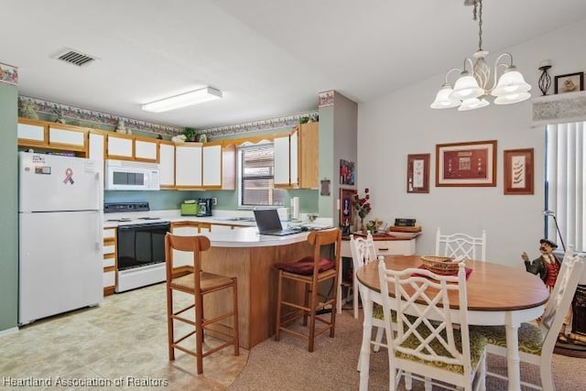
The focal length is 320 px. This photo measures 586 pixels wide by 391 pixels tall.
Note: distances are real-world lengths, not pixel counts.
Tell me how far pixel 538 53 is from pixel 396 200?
6.77ft

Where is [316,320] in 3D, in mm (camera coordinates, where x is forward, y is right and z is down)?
(3271, 237, 1273)

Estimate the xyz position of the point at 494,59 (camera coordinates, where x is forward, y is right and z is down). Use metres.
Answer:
(3.44, 2.16, -1.46)

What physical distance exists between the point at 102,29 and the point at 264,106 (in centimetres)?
220

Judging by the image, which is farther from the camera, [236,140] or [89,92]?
[236,140]

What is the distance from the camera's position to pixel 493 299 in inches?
64.9

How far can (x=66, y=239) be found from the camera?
3.42 metres

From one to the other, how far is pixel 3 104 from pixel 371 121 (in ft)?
12.7

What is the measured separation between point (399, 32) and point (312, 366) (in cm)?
276

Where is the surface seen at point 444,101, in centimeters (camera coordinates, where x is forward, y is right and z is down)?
(223, 105, -65)

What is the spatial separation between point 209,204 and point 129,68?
2980 millimetres

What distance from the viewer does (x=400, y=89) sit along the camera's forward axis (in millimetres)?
3986

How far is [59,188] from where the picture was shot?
336 cm

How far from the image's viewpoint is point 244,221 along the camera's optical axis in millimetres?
4828

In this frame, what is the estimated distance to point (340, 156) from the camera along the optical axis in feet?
12.6

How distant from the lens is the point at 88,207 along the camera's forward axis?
11.8ft

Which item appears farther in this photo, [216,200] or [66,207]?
[216,200]

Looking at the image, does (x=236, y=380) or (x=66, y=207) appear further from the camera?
(x=66, y=207)

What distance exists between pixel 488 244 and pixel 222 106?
11.9ft

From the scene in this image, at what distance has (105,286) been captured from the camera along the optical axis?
4.05 metres

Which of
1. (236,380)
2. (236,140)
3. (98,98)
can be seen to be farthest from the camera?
(236,140)

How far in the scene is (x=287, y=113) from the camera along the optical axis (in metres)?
4.65

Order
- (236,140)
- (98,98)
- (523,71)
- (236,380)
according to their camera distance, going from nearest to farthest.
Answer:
1. (236,380)
2. (523,71)
3. (98,98)
4. (236,140)
